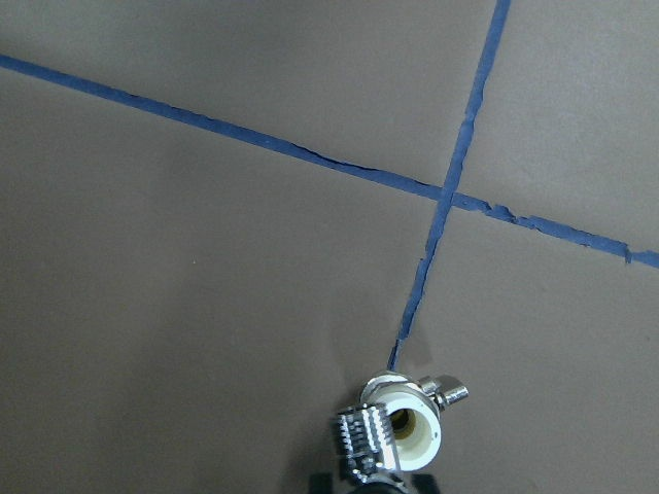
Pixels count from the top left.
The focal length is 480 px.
From the camera, how far is the surface at (539,470)?
Answer:
30.6 centimeters
What's the distance between the surface at (341,89) and the surface at (539,470)?
Answer:
29.2 centimeters
Using depth, how far is the surface at (391,265) from the surface at (439,106)?
Answer:
12.0 centimeters
how far apart the surface at (197,265) and the surface at (26,78)
Answer:
19.9 centimeters
Distance of the surface at (439,106) from camera < 20 centimeters? Yes or no?
Answer:
no
What depth does the camera see the surface at (197,265) at?
Answer:
33.6 centimeters
Find the depth of the surface at (26,78).
Answer:
36.1 centimeters
How far from the camera would you say the surface at (341,89) is?
Answer:
34.9 centimeters
